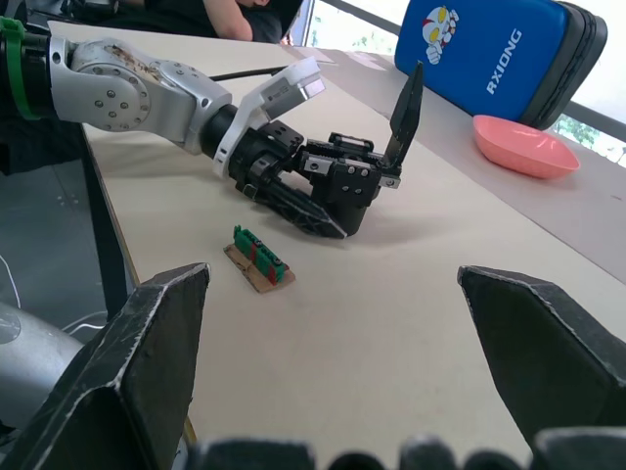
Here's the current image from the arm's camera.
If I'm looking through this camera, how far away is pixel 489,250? 351 mm
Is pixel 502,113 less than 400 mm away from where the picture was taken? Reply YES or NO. NO
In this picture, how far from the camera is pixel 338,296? 262 mm
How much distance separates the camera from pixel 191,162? 355 mm
